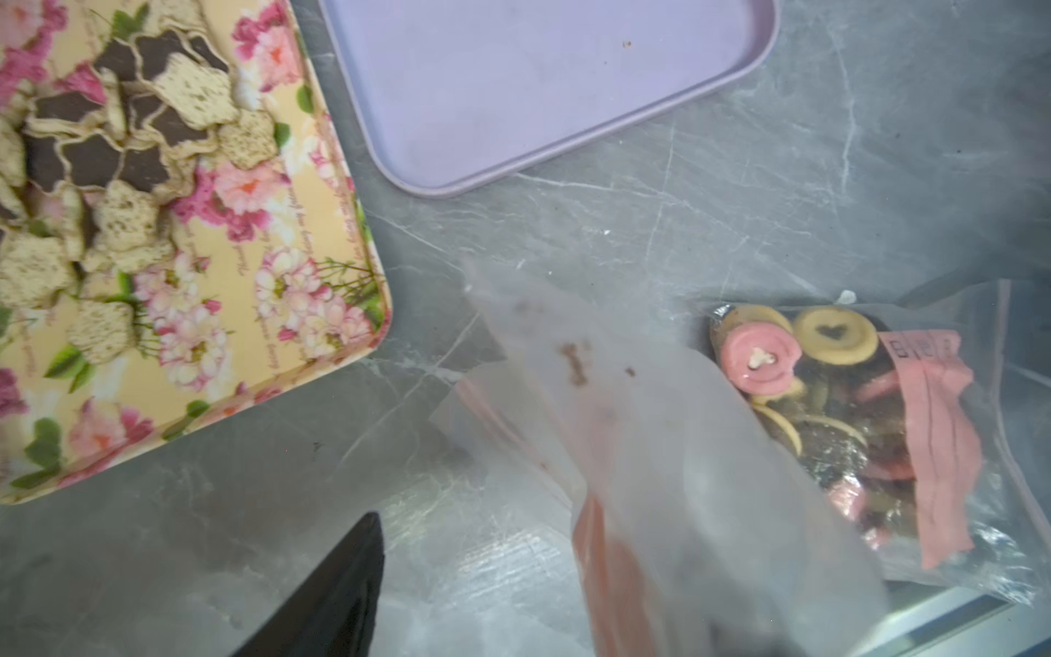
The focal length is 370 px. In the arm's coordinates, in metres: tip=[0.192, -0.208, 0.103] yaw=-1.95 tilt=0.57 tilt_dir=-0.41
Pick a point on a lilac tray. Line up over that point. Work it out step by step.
Lilac tray: pixel (483, 85)
Spot straight below the gripper: (511, 449)
Error right in the picture: about -0.014 m
Error up in the picture: about 0.179 m
Picture right, in the arm's axes = (cos(yaw), sin(yaw)) = (cos(-1.95), sin(-1.95)) = (-0.370, -0.929)
Picture up, in the arm's axes = (-sin(yaw), cos(yaw)) = (0.929, -0.370)
Move = error right * picture right + error up * picture up = -0.014 * (-0.370, -0.929) + 0.179 * (0.929, -0.370) = (0.171, -0.053) m
New position = tip + move = (0.192, -0.208) + (0.171, -0.053) = (0.363, -0.261) m
Length of the move = sqrt(0.171^2 + (-0.053)^2) = 0.179 m
Lined up to begin with (within 0.02 m)? 0.179 >= 0.02, so no
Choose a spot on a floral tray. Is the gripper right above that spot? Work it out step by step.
Floral tray: pixel (267, 304)
Spot straight below the gripper: (511, 449)
Error right in the picture: about -0.125 m
Error up in the picture: about 0.070 m
Picture right, in the arm's axes = (cos(yaw), sin(yaw)) = (cos(-1.95), sin(-1.95)) = (-0.370, -0.929)
Picture up, in the arm's axes = (-sin(yaw), cos(yaw)) = (0.929, -0.370)
Move = error right * picture right + error up * picture up = -0.125 * (-0.370, -0.929) + 0.070 * (0.929, -0.370) = (0.111, 0.090) m
New position = tip + move = (0.192, -0.208) + (0.111, 0.090) = (0.303, -0.118) m
Length of the move = sqrt(0.111^2 + 0.090^2) = 0.143 m
Lined up (within 0.02 m)? 0.143 >= 0.02, so no
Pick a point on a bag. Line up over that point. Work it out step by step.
Bag: pixel (870, 386)
Spot straight below the gripper: (511, 449)
Error right in the picture: about 0.151 m
Error up in the picture: about 0.030 m
Picture right, in the arm's axes = (cos(yaw), sin(yaw)) = (cos(-1.95), sin(-1.95)) = (-0.370, -0.929)
Picture up, in the arm's axes = (-sin(yaw), cos(yaw)) = (0.929, -0.370)
Move = error right * picture right + error up * picture up = 0.151 * (-0.370, -0.929) + 0.030 * (0.929, -0.370) = (-0.028, -0.151) m
New position = tip + move = (0.192, -0.208) + (-0.028, -0.151) = (0.164, -0.359) m
Length of the move = sqrt((-0.028)^2 + (-0.151)^2) = 0.154 m
Lined up to begin with (within 0.02 m)? 0.154 >= 0.02, so no
